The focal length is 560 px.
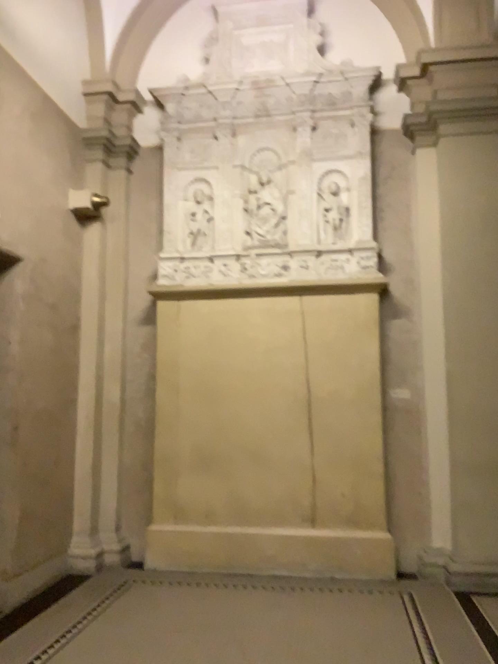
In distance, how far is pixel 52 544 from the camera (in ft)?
15.7

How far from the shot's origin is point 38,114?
4793 millimetres

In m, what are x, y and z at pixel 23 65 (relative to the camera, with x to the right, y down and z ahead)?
(-1.83, -2.14, 4.51)

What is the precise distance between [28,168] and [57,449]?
2414 mm

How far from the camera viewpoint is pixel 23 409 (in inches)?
175

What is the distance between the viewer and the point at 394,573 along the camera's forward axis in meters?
4.96

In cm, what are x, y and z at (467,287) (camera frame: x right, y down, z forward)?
(188, -37, 484)

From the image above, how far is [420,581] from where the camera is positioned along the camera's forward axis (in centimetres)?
472

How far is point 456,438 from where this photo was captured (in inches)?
190

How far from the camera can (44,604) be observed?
426cm

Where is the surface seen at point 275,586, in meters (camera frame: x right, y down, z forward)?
(0.21, 2.12, 4.63)

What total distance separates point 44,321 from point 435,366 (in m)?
3.45

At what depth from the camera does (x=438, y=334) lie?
4.97m

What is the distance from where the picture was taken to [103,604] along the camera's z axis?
422 cm
